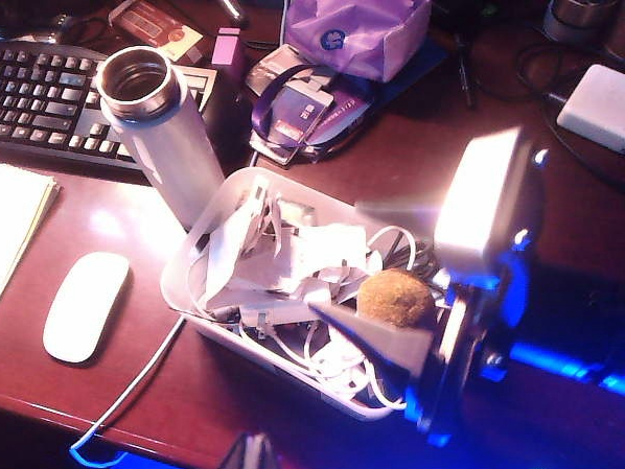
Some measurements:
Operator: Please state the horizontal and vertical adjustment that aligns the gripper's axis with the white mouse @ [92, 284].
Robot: 20.6 cm to the left; 18.7 cm down
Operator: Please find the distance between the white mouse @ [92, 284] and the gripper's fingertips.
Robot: 44.3 cm
